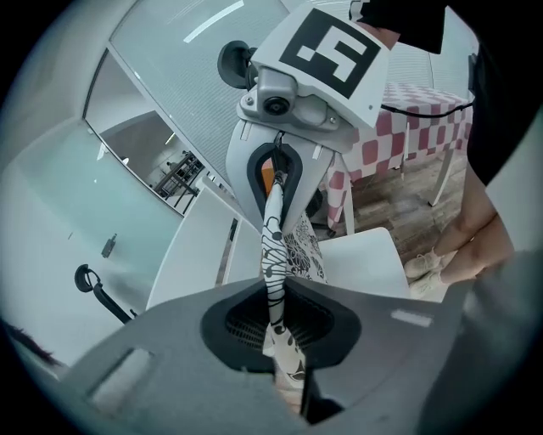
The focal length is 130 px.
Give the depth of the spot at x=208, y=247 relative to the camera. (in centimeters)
22.4 centimeters.

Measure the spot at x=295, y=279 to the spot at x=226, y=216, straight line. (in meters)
0.236 meters.

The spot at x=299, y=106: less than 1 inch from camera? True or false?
False.

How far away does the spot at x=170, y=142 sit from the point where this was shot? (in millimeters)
3676 millimeters.

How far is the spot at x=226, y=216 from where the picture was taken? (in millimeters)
290 millimeters.

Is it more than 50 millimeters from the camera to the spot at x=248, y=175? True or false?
True.

